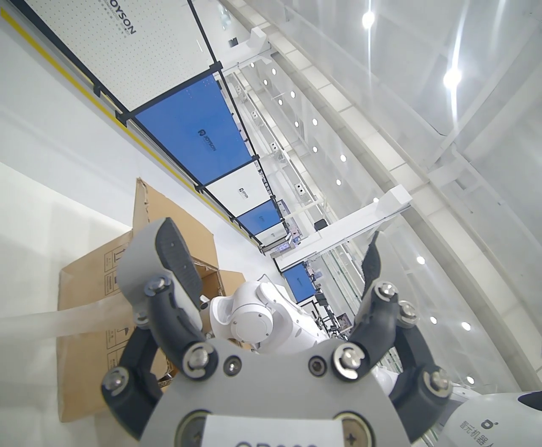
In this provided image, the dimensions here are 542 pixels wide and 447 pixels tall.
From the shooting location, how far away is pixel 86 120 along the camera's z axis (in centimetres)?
144.4

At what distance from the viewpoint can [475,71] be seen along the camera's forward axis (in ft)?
10.610

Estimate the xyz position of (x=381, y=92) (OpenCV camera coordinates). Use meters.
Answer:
(2.779, -3.451, 5.149)

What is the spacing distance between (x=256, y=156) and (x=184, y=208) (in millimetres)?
1420

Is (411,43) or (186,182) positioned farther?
(411,43)

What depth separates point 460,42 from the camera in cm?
319.5

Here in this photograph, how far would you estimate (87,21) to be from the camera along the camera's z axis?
130.6 centimetres

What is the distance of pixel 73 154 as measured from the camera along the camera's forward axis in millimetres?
1200

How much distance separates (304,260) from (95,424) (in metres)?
6.433

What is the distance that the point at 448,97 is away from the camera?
12.785 ft

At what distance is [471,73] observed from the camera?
3319mm

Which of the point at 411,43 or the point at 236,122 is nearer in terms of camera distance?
the point at 236,122

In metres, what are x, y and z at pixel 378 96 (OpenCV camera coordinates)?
(2.762, -3.437, 5.278)

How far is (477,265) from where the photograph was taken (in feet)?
14.347

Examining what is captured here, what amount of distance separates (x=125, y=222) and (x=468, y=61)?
5788mm

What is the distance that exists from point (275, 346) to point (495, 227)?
20.342 feet

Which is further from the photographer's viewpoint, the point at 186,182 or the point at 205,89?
the point at 186,182
